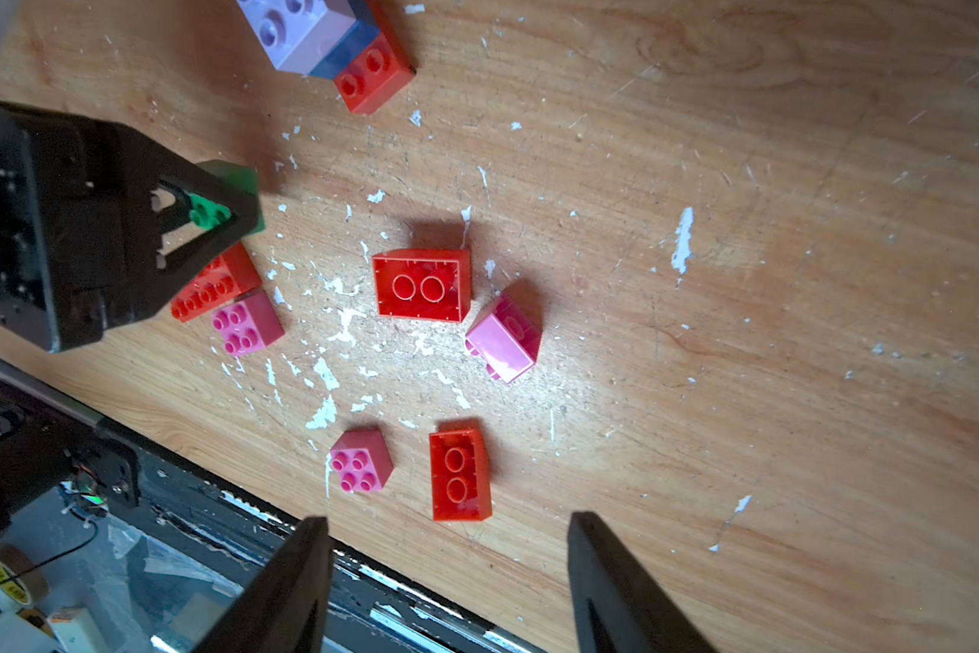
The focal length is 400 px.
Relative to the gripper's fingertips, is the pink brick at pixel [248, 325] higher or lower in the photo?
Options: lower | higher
higher
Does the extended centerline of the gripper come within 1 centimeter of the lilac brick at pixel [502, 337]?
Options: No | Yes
No
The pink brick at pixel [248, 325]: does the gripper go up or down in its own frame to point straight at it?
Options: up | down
down
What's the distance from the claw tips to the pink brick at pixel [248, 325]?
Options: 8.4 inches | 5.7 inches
8.4 inches
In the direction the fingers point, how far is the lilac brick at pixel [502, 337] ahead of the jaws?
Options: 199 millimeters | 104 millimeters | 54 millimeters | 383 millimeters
104 millimeters
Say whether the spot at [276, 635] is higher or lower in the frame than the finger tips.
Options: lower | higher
lower
